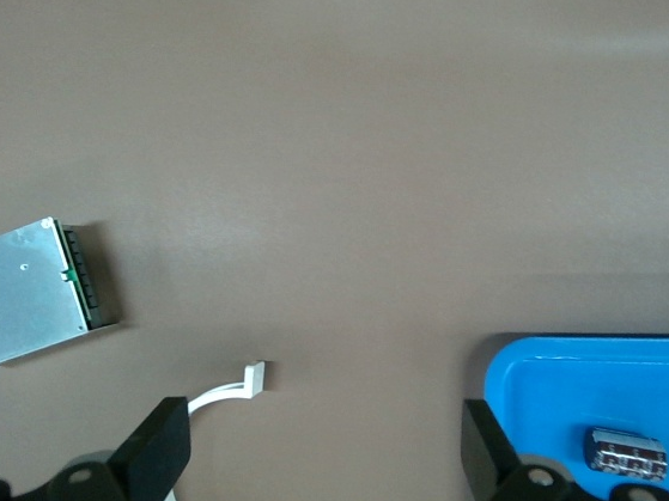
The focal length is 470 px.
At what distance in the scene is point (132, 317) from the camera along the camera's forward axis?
41.1 centimetres

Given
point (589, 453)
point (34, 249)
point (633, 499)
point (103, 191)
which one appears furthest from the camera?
point (103, 191)

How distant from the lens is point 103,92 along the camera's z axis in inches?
16.21

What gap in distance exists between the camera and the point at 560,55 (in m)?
0.345

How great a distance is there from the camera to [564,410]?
0.349m

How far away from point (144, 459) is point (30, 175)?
0.397m

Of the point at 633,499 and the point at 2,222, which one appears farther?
the point at 2,222

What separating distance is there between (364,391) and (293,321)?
82mm

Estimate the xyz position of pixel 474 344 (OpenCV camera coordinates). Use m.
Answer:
(0.111, 0.075, 0.362)

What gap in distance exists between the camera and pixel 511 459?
0.375ft

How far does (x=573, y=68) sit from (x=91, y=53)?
40.3 centimetres

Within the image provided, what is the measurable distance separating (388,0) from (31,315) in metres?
0.384

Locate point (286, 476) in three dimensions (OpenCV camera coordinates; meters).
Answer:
(-0.040, 0.190, 0.391)

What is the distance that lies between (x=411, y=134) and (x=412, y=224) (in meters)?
0.071

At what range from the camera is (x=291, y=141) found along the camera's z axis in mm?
384

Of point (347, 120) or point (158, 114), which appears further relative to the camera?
point (158, 114)

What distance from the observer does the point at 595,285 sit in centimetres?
34.5

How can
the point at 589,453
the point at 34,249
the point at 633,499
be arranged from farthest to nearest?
the point at 34,249 → the point at 589,453 → the point at 633,499

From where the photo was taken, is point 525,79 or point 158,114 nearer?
point 525,79

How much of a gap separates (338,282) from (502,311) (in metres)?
0.132

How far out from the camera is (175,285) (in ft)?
1.326

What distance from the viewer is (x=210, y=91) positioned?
0.395m

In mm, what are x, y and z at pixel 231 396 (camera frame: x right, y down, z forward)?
(-81, 116, 371)
